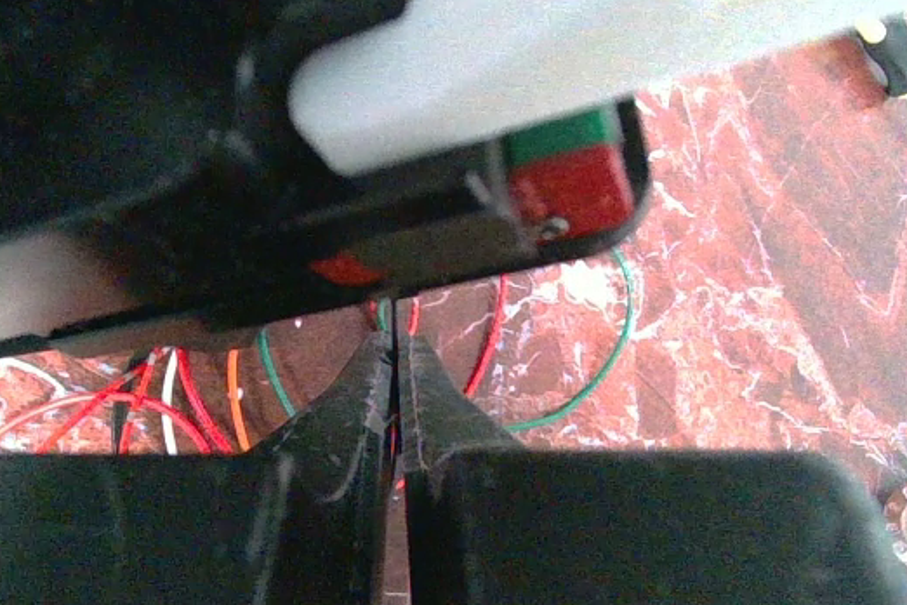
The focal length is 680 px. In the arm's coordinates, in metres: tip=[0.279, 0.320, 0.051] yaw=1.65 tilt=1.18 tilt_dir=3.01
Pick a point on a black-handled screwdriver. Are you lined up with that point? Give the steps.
Black-handled screwdriver: pixel (887, 40)
Spot straight below the gripper: (317, 364)
Error right in the image ≈ 0.275 m
Error up in the image ≈ 0.164 m
Image right, in the arm's axes = (cos(yaw), sin(yaw)) = (cos(1.65), sin(1.65)) = (-0.079, 0.997)
Image up, in the arm's axes = (-sin(yaw), cos(yaw)) = (-0.997, -0.079)
Move = error right × image right + error up × image up = 0.275 × (-0.079, 0.997) + 0.164 × (-0.997, -0.079) = (-0.185, 0.261) m
New position = tip + move = (0.279, 0.320) + (-0.185, 0.261) = (0.094, 0.581) m
Length of the move = √((-0.185)² + 0.261²) = 0.320 m
Lined up (within 0.02 m)? 0.320 ≥ 0.02, so no
